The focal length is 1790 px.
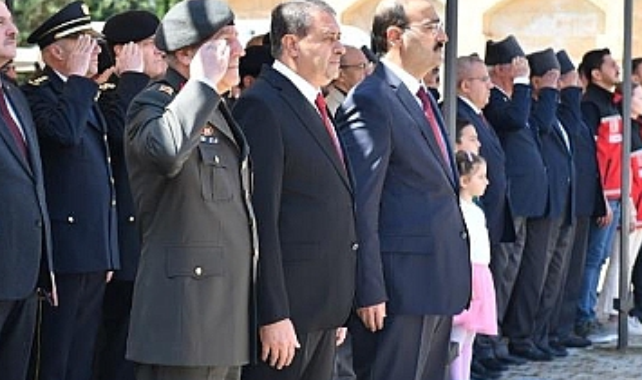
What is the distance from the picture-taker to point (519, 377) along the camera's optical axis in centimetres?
1086

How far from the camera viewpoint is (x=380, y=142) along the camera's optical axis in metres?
6.48

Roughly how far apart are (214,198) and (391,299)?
1331mm

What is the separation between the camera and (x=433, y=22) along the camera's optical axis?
6.69 m

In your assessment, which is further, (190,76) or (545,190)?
(545,190)

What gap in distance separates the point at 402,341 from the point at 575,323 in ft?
21.0

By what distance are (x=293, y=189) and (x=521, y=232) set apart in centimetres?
531

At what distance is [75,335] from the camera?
7306 millimetres

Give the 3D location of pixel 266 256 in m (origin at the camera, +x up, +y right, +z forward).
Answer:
(-0.21, -0.17, 5.64)

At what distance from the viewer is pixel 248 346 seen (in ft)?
18.1

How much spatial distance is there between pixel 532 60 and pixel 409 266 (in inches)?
201

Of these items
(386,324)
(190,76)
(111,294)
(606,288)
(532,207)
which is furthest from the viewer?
(606,288)

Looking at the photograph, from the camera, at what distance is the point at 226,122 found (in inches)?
217

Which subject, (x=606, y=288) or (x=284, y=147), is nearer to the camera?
(x=284, y=147)

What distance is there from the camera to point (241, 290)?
550 cm

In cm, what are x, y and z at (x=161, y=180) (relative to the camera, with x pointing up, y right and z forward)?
(3, -48, 540)

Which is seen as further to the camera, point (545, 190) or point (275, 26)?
point (545, 190)

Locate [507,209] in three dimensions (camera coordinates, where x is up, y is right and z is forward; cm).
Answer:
(-11, 108, 1039)

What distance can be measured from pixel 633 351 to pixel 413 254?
5884mm

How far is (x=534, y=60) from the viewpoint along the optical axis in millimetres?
11450

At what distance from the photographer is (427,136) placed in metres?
6.68

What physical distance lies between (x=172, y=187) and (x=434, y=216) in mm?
1525

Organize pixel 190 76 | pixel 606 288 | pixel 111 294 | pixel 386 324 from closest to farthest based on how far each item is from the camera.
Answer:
pixel 190 76, pixel 386 324, pixel 111 294, pixel 606 288
